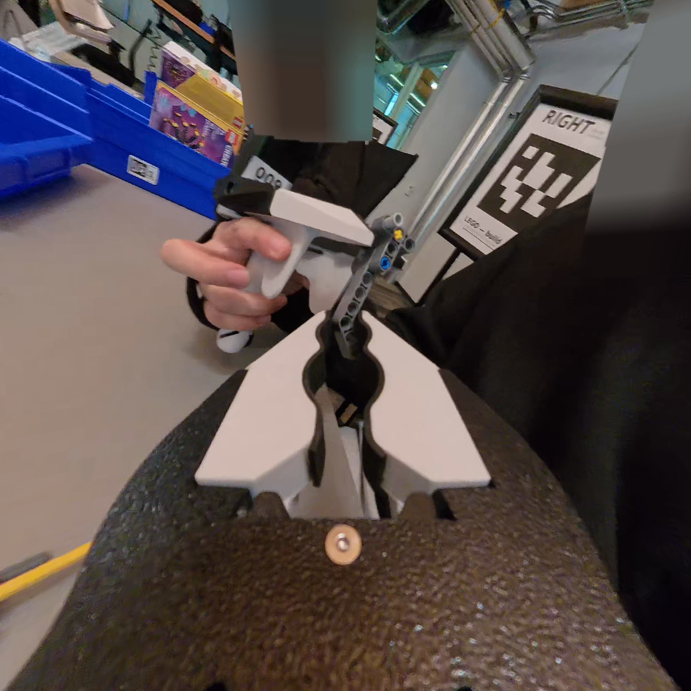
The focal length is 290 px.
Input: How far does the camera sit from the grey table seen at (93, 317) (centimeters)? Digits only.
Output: 22.5
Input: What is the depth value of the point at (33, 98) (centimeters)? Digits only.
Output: 32.4
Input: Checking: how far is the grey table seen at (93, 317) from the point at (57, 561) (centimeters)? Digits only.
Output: 17.5
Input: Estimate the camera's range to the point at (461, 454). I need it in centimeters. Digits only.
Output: 7.0
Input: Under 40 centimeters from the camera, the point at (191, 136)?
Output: No.
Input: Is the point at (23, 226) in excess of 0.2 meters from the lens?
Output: Yes.
